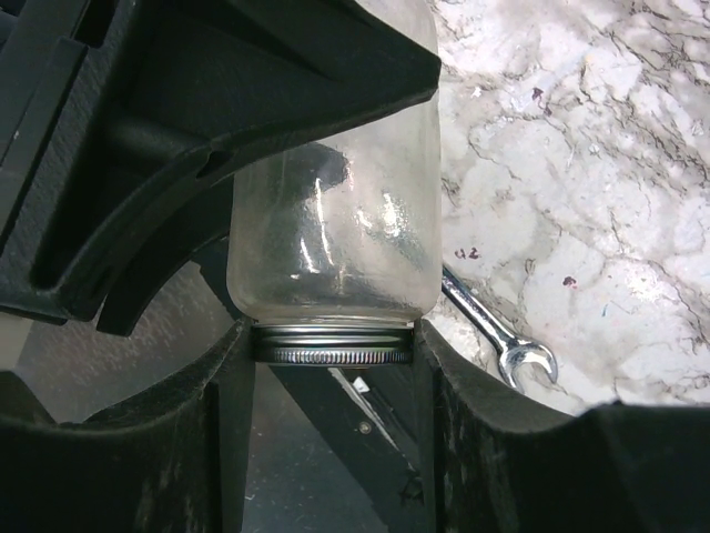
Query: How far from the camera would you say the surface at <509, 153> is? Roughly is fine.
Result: 352 mm
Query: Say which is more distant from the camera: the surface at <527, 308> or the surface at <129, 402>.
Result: the surface at <527, 308>
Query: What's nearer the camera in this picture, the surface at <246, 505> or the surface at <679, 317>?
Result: the surface at <246, 505>
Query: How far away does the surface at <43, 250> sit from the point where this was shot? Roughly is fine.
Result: 77 mm
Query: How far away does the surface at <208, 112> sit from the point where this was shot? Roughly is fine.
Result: 97 mm
